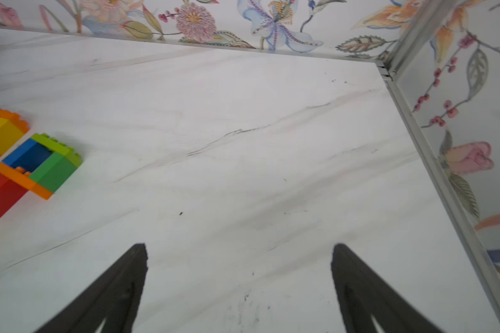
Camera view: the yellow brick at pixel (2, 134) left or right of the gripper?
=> Pretty sure it's left.
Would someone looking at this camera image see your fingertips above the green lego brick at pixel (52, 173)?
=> No.
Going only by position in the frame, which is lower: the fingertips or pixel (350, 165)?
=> The fingertips are lower in the frame.
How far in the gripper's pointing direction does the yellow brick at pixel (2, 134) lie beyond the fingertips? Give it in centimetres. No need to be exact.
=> Around 21cm forward.
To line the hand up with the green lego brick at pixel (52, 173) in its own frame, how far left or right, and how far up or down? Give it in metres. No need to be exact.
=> You'd move 0.24m to the left and 0.07m down.
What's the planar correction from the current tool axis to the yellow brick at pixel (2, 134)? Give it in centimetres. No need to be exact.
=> Shift 34cm to the left and 4cm down.
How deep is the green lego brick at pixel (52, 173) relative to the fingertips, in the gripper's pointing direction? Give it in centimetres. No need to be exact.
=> 16cm or so.
